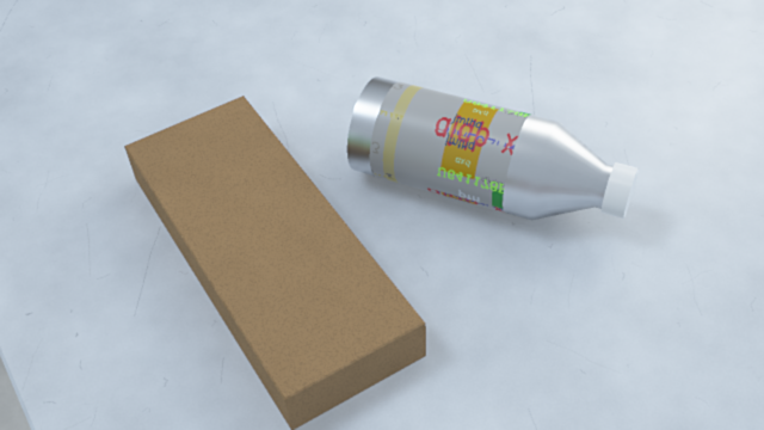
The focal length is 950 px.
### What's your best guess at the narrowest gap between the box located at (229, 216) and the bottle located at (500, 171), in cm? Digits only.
2.8

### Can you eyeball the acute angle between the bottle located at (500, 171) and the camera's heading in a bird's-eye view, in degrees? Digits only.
64

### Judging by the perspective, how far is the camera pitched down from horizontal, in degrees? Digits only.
49

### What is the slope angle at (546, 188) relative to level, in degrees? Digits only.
67

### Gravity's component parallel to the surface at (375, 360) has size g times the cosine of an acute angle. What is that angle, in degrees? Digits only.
0

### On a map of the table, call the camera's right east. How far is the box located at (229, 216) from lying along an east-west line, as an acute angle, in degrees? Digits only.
58

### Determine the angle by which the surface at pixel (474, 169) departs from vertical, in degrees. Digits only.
28

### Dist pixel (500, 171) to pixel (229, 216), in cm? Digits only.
15.6

